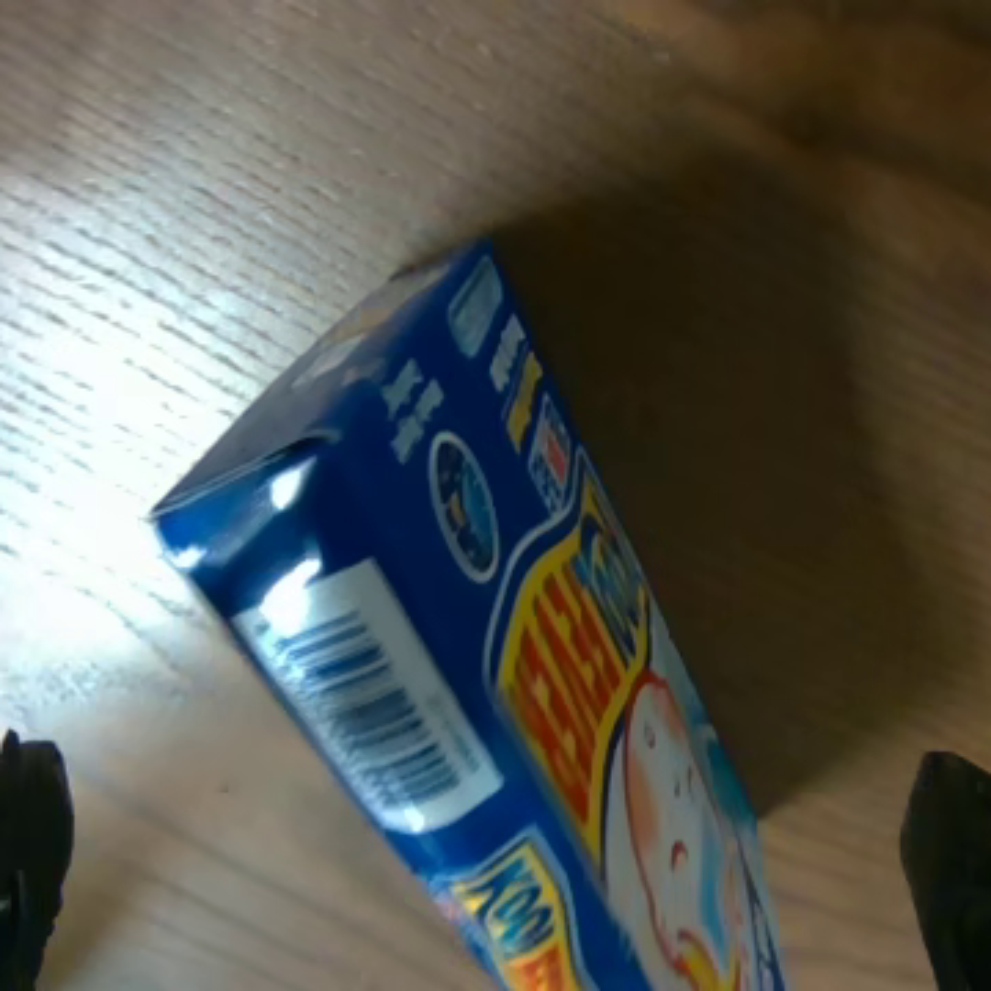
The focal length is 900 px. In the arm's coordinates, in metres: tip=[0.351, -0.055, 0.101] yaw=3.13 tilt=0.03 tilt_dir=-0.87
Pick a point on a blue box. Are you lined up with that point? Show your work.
Blue box: at (392, 532)
Spot straight below the gripper: (486, 738)
Gap right in the image ≈ -0.010 m
Gap up in the image ≈ 0.025 m
Image right, in the arm's axes = (cos(yaw), sin(yaw)) = (cos(3.13), sin(3.13)) = (-1.000, 0.012)
Image up, in the arm's axes = (-sin(yaw), cos(yaw)) = (-0.012, -1.000)
Move = gap right * image right + gap up * image up = -0.010 * (-1.000, 0.012) + 0.025 * (-0.012, -1.000) = (0.010, -0.025) m
Target = tip + move = (0.351, -0.055) + (0.010, -0.025) = (0.361, -0.080) m
Distance to move = sqrt(0.010^2 + (-0.025)^2) = 0.027 m
Lined up (within 0.02 m)? 0.027 >= 0.02, so no
